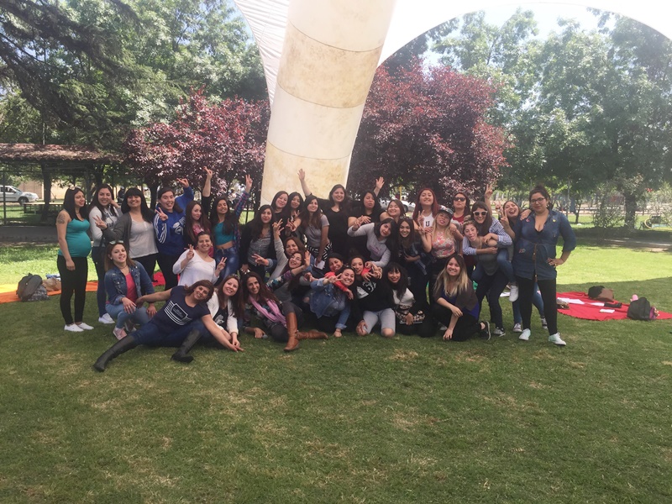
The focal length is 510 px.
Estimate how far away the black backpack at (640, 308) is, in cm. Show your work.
Edges: (626, 314), (657, 314)
True size ≈ 39.3 cm
Apparent size = 657 − 626 = 31 px
Depth = focal length × true size / apparent size = 510 × 39.3 / 31 = 646.5 cm
